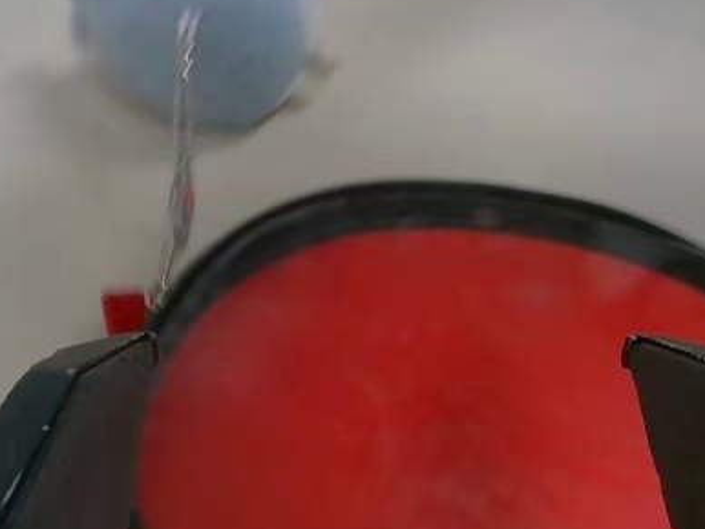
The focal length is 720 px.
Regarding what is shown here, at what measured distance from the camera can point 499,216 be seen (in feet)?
0.737

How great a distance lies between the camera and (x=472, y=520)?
0.150 metres

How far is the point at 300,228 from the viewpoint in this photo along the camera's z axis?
21.4cm

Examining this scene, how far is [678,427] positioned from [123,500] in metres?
0.068

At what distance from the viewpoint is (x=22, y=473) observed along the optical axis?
0.201ft

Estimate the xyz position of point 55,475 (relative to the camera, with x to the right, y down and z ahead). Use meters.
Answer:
(-0.028, 0.020, 0.065)

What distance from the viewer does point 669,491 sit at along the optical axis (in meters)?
0.090

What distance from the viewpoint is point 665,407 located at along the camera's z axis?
0.093 m

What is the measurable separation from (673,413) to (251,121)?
0.654ft

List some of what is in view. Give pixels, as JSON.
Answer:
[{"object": "small grey pouch", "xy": [196, 17]}, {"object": "case", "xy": [461, 442]}]

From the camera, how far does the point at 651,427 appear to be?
0.317ft

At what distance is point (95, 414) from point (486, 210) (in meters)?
0.168

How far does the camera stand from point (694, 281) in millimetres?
209

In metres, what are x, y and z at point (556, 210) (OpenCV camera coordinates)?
(0.063, -0.016, 0.225)
